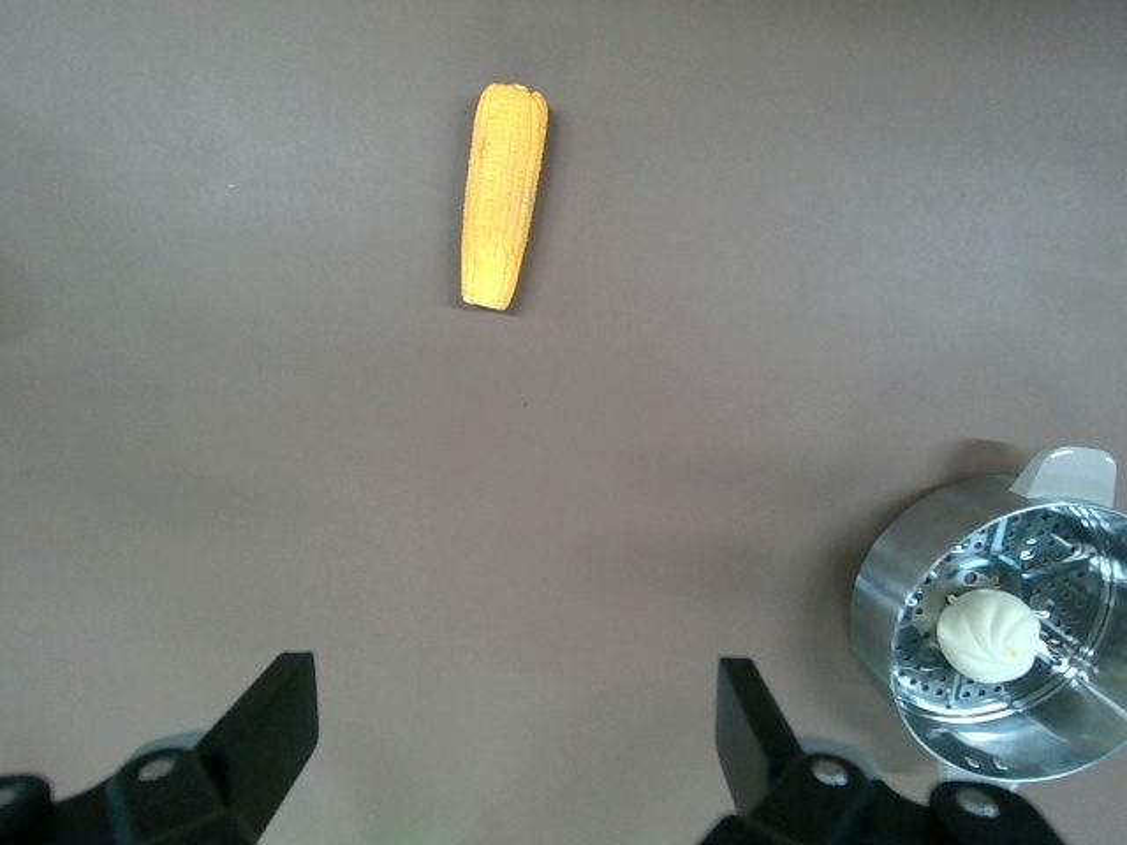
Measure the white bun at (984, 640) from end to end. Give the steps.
Real span: about 7.9 cm
Edge pixels: (965, 677), (1010, 595)
Span in the image = sqrt((1010 - 965)^2 + (677 - 595)^2) = 94 px
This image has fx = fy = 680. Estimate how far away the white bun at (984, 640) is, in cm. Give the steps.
Distance = focal length * real span / span in the image = 680 * 7.9 / 94 = 57.1 cm
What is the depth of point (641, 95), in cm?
50.4
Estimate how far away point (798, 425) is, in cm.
56.1
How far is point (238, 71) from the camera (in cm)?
49.3
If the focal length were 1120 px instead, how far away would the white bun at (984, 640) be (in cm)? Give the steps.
Distance = focal length * real span / span in the image = 1120 * 7.9 / 94 = 94.1 cm
